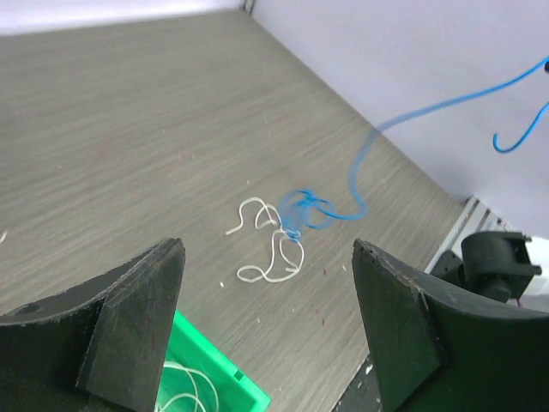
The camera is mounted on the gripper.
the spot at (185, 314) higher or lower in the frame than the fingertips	Lower.
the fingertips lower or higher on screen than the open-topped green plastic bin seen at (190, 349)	Higher.
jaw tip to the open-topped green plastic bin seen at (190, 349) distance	21 centimeters.
